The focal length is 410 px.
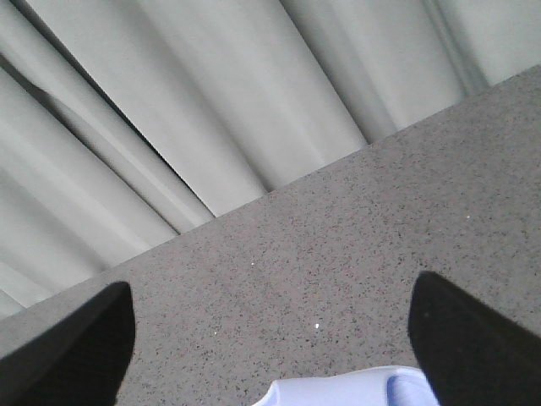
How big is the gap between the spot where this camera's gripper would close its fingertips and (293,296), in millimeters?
335

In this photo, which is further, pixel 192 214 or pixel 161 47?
pixel 192 214

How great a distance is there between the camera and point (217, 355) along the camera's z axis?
43.9 centimetres

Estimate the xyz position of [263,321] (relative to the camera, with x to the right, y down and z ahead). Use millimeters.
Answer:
(-11, 135, 440)

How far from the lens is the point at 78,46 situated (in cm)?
50.5

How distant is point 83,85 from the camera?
1.789ft

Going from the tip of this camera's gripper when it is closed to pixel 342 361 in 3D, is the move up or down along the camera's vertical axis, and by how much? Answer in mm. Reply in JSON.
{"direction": "down", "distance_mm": 111}

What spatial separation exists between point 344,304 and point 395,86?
0.296m

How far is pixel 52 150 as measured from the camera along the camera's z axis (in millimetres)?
601

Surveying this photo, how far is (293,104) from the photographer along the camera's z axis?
1.818ft

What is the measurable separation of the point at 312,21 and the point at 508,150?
0.269 m

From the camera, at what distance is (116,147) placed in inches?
23.51

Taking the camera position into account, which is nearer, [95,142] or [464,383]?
[464,383]

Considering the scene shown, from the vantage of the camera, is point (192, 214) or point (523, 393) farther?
point (192, 214)

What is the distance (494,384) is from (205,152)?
0.544 meters

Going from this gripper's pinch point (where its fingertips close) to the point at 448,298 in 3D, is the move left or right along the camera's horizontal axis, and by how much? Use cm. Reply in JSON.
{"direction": "right", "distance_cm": 4.0}

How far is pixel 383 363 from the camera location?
13.23 inches

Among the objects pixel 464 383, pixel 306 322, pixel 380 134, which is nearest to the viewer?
pixel 464 383

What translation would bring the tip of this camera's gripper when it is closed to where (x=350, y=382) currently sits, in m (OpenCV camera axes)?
(0.053, 0.100, 0.175)

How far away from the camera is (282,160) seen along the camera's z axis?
0.625 m

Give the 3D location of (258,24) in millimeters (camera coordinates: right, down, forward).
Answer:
(-18, -201, 496)

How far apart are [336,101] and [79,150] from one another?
1.237ft

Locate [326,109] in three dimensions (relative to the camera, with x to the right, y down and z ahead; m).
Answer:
(0.072, -0.114, 0.558)

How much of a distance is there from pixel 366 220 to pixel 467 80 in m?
0.245

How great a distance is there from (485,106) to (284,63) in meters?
0.252

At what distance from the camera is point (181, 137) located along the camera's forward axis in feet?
1.899

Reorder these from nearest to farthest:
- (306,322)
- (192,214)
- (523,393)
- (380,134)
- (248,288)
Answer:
(523,393) → (306,322) → (248,288) → (380,134) → (192,214)
